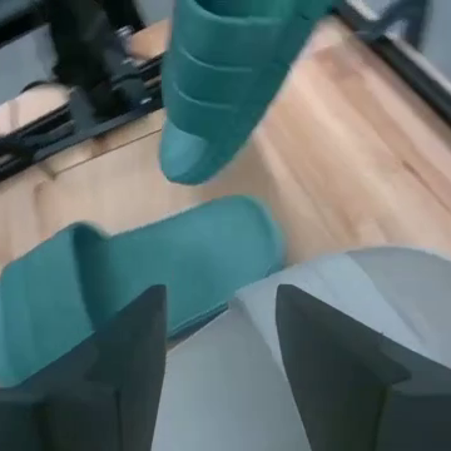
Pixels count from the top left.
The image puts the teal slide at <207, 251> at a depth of 29.4 cm.
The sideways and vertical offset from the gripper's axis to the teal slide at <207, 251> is 0.3 cm right and 6.3 cm down.
